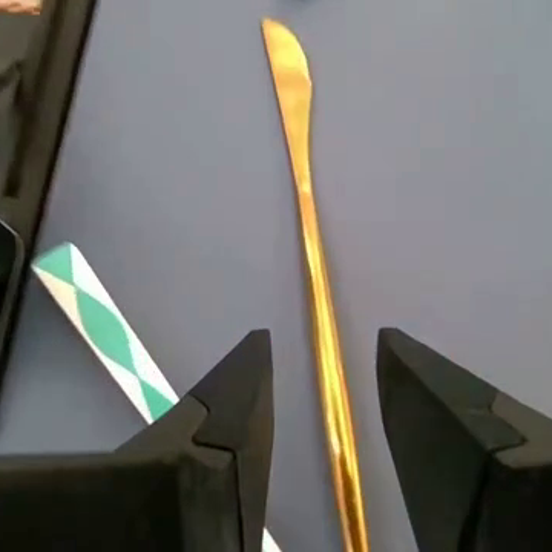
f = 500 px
(1) Let me know the depth of the gold knife seen at (310, 262).
[A] 0.100 m
[B] 0.036 m
[C] 0.167 m
[D] 0.060 m
Solution: [C] 0.167 m
